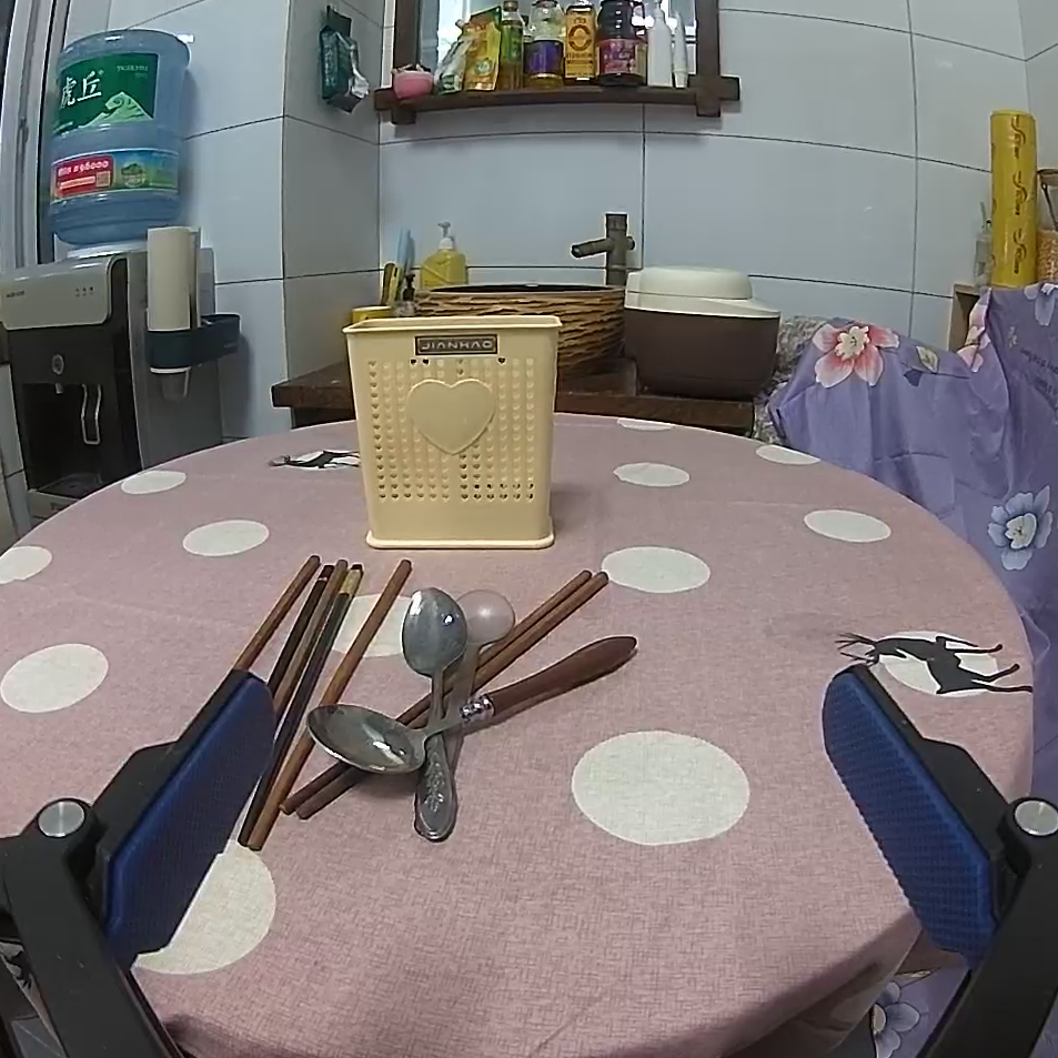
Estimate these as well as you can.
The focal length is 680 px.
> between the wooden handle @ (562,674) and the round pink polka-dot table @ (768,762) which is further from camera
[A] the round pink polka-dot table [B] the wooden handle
B
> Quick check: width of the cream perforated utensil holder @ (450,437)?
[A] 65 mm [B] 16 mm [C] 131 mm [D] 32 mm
C
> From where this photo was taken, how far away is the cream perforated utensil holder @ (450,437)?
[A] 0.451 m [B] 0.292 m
A
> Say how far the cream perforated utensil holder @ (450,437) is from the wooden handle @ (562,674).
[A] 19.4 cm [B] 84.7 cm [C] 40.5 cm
A
